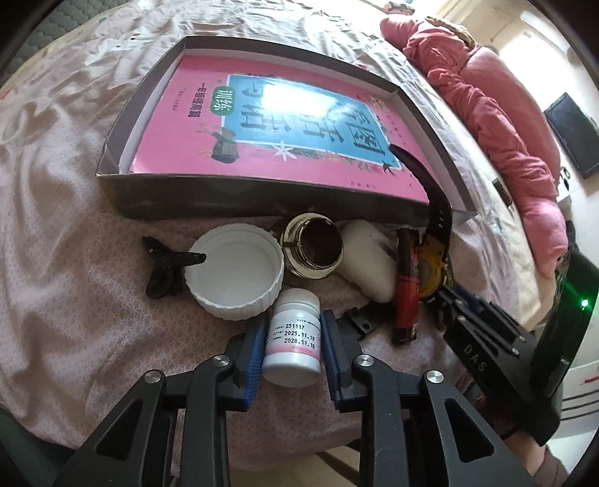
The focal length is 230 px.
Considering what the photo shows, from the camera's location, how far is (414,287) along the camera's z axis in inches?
5.44

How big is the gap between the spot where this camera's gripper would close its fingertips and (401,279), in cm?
7.3

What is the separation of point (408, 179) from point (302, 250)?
0.512 feet

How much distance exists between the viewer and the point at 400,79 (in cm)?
37.7

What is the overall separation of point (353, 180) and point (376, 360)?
0.136m

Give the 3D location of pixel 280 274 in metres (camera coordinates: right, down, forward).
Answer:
(-0.007, 0.008, 0.108)

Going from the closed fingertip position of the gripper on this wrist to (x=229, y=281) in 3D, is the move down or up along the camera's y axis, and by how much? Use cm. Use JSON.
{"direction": "up", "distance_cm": 2.3}

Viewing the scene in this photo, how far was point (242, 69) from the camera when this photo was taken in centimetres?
18.5

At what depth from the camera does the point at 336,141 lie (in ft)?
0.593

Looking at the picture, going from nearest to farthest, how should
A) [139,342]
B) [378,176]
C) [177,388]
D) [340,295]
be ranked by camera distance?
1. [177,388]
2. [139,342]
3. [340,295]
4. [378,176]

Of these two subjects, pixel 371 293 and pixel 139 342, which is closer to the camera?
pixel 139 342

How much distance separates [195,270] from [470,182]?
0.382 m

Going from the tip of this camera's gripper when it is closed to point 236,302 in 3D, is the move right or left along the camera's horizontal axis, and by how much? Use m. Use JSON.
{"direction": "left", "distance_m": 0.027}

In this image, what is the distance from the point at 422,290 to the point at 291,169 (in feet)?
0.420

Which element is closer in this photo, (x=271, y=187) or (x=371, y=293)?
(x=271, y=187)

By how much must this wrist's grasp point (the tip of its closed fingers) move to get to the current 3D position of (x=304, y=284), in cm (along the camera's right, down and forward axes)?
(0.5, -1.9, 0.4)

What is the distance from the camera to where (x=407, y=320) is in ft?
0.446

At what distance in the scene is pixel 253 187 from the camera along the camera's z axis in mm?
106

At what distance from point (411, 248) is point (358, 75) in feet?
0.858

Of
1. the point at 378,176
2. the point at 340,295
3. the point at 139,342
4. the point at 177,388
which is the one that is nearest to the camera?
the point at 177,388

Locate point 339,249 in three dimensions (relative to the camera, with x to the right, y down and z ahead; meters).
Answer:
(0.024, -0.004, 0.123)

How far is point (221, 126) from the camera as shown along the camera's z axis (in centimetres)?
14.6

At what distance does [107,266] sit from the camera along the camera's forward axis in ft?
0.285

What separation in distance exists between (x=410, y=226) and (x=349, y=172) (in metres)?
0.071

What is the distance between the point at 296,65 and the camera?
0.710ft

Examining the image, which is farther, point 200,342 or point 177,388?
point 200,342

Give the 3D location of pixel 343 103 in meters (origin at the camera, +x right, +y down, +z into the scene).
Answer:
(0.055, -0.172, 0.216)
